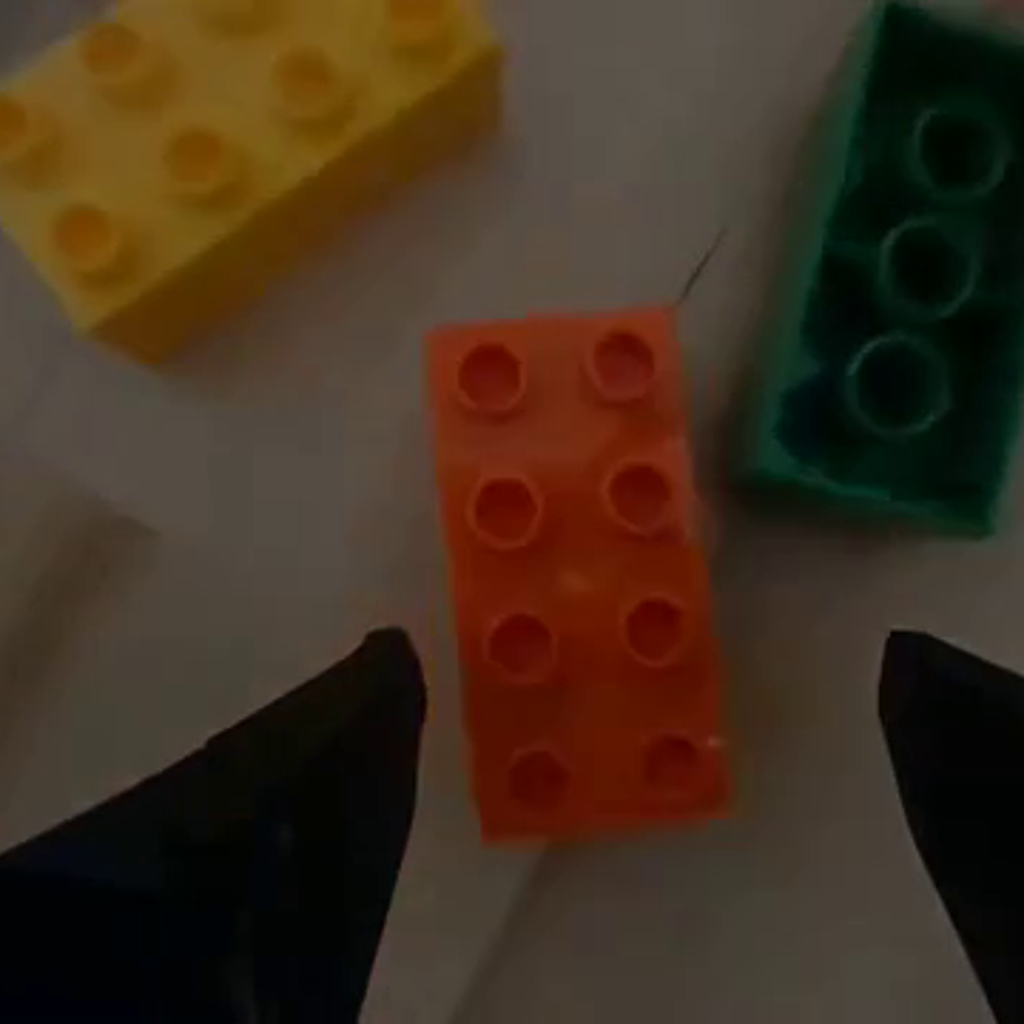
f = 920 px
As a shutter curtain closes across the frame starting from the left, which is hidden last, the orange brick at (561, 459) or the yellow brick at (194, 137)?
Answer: The orange brick
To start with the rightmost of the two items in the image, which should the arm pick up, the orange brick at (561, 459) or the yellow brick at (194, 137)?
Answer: The orange brick
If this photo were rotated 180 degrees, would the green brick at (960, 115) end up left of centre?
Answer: Yes
